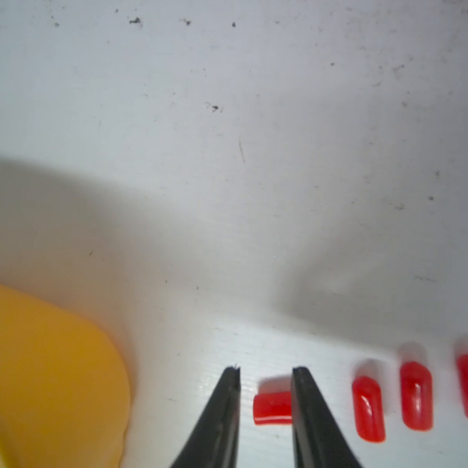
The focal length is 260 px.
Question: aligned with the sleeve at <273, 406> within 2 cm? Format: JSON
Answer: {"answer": false}

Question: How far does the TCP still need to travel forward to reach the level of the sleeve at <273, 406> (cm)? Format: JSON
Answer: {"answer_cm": 1.3}

